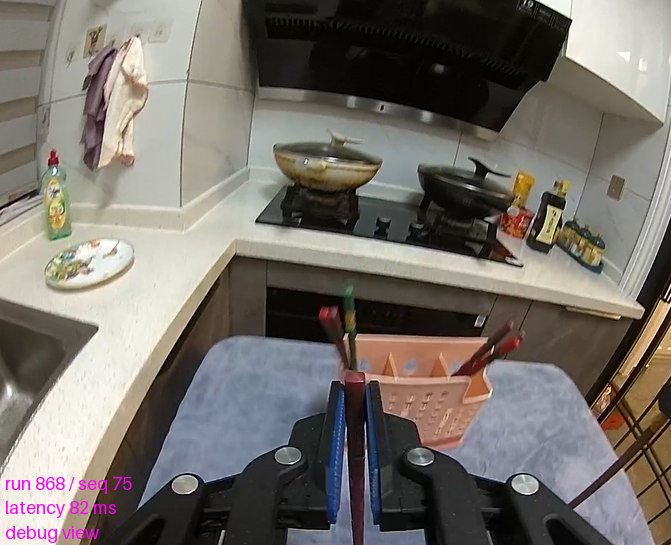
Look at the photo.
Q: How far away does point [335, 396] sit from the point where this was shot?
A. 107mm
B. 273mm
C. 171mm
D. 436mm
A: A
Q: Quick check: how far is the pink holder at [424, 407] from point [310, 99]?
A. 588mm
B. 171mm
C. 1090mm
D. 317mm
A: C
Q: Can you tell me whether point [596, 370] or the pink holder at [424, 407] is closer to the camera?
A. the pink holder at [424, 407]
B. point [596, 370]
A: A
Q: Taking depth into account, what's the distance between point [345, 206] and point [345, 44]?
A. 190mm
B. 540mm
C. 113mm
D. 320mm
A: B
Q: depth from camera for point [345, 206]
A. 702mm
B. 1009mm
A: B
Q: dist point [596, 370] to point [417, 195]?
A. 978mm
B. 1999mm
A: A
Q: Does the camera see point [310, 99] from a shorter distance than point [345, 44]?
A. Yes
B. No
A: B
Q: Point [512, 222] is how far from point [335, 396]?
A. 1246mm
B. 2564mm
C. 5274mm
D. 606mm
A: A
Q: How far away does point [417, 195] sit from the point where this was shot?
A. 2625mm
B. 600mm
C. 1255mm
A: C
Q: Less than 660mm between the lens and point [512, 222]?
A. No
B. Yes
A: A
